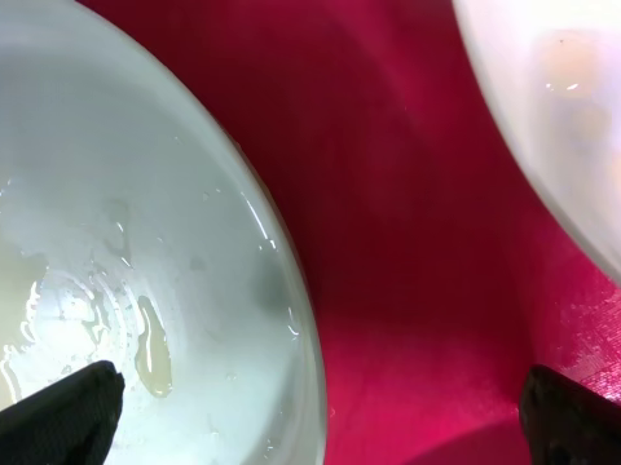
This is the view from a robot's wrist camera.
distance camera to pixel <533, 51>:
7.2 cm
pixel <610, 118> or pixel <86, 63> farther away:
pixel <86, 63>
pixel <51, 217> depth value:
12.1 cm
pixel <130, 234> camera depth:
11.4 cm
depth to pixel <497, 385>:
10.0 cm
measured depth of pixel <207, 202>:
10.5 cm
